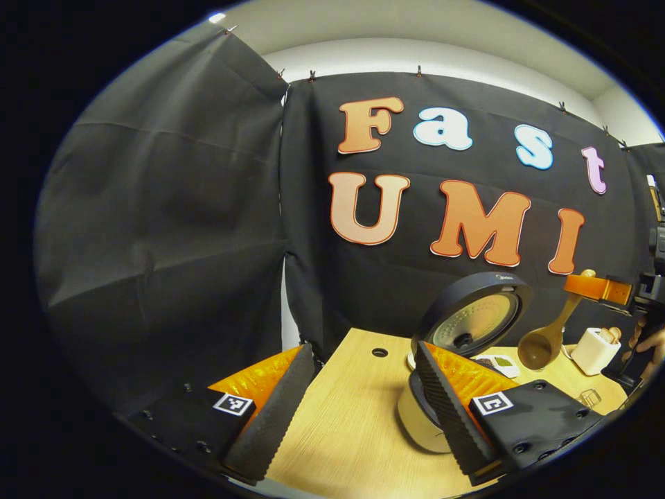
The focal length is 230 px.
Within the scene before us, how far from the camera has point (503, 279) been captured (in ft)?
0.876

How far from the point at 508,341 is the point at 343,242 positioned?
0.902 m

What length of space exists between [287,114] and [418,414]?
52.04 inches

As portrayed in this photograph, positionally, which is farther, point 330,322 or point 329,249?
point 330,322

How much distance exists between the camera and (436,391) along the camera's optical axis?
3.35 inches

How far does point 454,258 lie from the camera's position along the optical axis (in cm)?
72.7

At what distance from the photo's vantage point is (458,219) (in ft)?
2.285

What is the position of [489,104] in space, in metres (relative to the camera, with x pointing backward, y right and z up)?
(-0.558, 0.629, 0.715)

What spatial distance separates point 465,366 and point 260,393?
0.112 metres

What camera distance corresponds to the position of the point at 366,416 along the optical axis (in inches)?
14.87

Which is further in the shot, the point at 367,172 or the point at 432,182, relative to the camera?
the point at 367,172

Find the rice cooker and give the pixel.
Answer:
[419, 423]

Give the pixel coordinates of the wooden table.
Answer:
(346,430)

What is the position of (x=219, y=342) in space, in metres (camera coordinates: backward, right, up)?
(-0.663, -0.423, -0.371)

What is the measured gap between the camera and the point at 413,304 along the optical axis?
827 millimetres

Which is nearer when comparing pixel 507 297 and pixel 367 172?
pixel 507 297

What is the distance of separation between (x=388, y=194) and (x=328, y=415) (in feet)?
2.735

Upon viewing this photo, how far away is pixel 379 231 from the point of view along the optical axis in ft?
2.776

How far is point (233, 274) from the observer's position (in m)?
0.731
